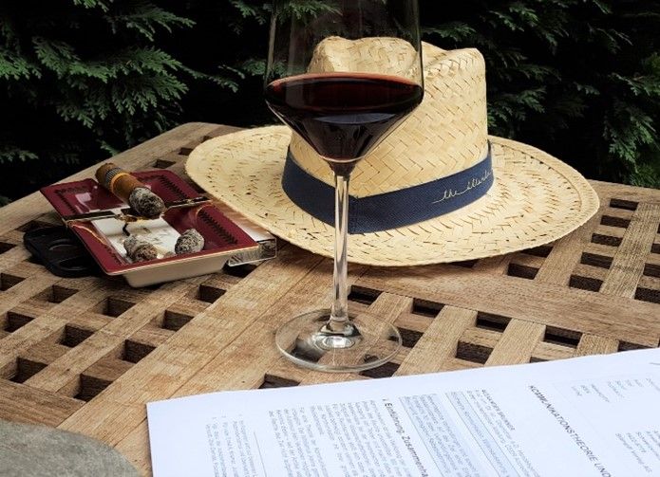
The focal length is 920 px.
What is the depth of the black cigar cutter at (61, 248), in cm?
103.1
